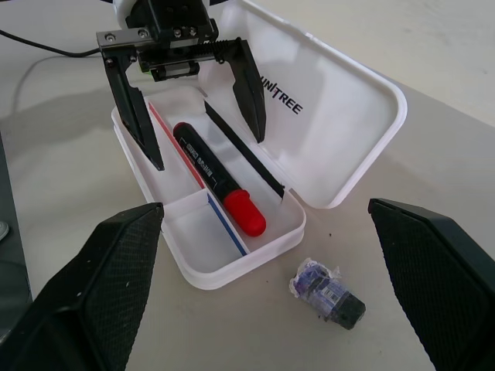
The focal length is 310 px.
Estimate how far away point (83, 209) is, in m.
0.228
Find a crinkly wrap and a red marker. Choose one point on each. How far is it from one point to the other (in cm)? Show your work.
Crinkly wrap: pixel (329, 292), depth ≈ 16.9 cm
Red marker: pixel (220, 189), depth ≈ 22.1 cm
Gap across the image ≈ 8.5 cm
Depth gap = 22.1 − 16.9 = 5.2 cm
Distance = √(gap across the image² + depth gap²) = √(8.5² + 5.2²) = 10.0 cm
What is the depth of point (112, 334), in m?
0.064
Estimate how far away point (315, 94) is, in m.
0.207
